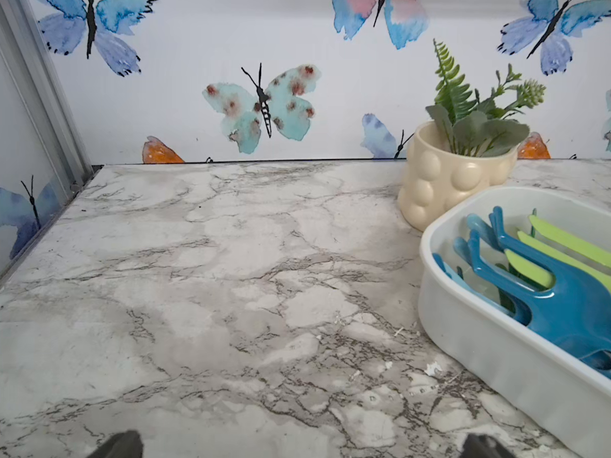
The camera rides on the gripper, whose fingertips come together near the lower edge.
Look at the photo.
The cream plant pot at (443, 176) sideways from the fingers: how far?
=> Roughly 12.8cm to the right for the cream plant pot.
What vertical correction in the tool frame aligns the tool tip with the cream plant pot?
=> You need 1.0cm up.
